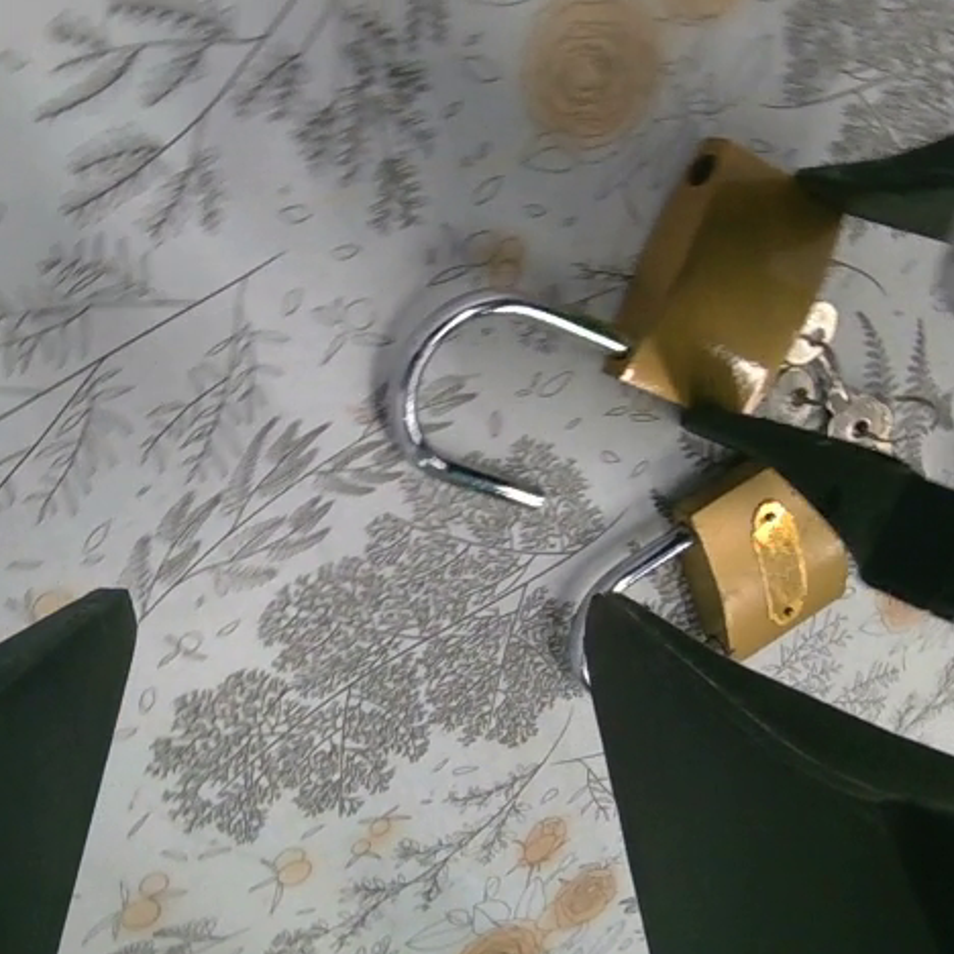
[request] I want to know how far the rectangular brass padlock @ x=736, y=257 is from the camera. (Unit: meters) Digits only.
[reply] 0.233
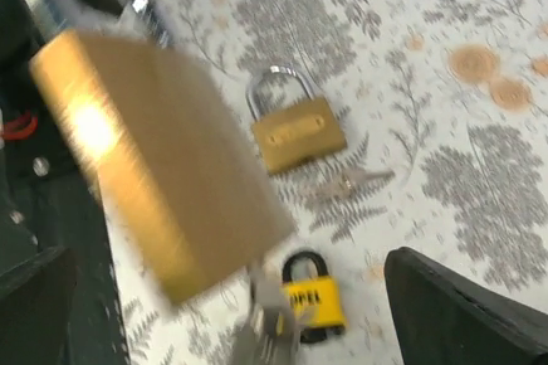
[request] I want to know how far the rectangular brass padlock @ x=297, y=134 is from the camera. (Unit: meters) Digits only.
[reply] 0.440
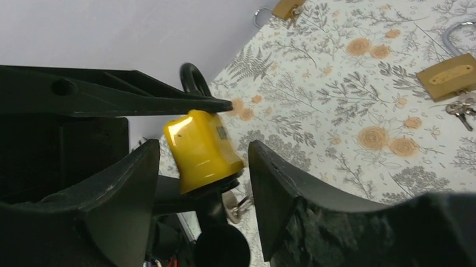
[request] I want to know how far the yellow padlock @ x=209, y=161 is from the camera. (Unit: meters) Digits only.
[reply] 0.129
